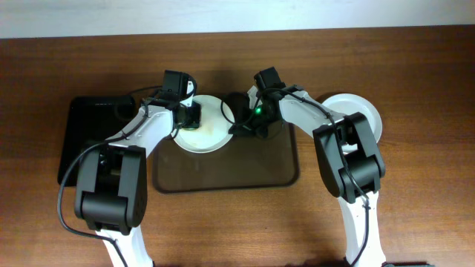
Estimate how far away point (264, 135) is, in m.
0.909
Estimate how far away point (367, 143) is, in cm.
56.8
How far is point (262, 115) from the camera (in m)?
0.860
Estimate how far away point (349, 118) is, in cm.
57.8
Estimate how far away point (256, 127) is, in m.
0.887
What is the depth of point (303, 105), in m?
0.677
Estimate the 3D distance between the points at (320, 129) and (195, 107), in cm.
40.1
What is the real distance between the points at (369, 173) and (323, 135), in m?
0.103
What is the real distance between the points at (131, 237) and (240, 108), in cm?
44.6
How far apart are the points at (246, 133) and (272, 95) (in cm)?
17.1
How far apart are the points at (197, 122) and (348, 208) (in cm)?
44.1
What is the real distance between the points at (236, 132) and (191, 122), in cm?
13.1
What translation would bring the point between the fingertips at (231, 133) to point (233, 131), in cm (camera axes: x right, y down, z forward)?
0.7, -0.6, -1.2
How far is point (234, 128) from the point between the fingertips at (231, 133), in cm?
2.1
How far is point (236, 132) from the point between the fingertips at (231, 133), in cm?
3.6
